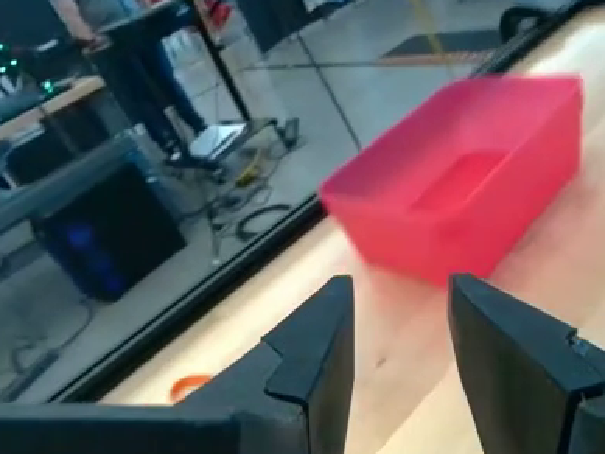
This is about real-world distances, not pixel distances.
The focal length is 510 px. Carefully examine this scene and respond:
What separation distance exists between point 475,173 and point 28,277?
10.072 feet

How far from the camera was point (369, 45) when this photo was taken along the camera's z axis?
420.6cm

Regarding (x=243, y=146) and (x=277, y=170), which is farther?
(x=243, y=146)

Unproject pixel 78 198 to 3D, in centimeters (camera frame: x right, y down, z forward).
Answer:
(-94.2, -12.4, 222.7)

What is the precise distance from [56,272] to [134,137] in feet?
2.975

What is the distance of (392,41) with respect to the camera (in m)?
4.056

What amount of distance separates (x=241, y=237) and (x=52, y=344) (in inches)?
36.04

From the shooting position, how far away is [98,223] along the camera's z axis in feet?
7.513

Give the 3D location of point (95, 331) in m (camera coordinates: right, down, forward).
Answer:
(-0.858, 0.437, 2.205)

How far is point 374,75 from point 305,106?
0.531 metres

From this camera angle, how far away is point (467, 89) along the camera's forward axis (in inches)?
16.72

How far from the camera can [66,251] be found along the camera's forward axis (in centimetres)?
225.6

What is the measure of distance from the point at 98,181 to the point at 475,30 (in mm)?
2605

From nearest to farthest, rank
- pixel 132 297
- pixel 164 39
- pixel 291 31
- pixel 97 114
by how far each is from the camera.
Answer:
1. pixel 132 297
2. pixel 97 114
3. pixel 164 39
4. pixel 291 31

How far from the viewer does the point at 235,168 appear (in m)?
3.090

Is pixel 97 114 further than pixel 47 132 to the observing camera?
No

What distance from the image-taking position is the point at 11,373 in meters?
2.213

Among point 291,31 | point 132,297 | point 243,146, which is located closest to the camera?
point 132,297

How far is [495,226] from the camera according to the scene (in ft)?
1.000

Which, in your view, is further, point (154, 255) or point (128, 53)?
point (128, 53)

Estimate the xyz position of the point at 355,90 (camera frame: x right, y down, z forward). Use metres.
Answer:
(0.366, -0.931, 3.407)

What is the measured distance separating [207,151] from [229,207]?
1.723 ft

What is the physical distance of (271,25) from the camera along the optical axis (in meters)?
5.133
